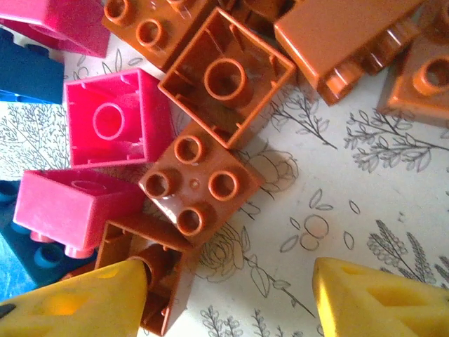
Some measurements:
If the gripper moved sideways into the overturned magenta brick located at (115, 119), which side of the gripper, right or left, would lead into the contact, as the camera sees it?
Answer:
Left
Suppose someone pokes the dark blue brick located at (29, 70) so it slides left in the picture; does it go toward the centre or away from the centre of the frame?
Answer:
Away from the centre
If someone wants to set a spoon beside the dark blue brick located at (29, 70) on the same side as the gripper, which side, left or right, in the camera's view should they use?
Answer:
Right
